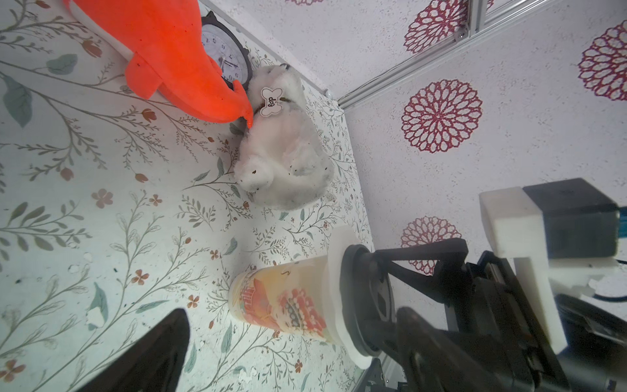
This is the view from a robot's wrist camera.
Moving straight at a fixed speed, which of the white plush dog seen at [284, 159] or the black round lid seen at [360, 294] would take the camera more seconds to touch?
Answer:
the white plush dog
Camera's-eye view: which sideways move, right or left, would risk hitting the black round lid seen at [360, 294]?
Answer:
right
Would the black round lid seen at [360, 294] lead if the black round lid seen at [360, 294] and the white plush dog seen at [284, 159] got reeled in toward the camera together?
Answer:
yes
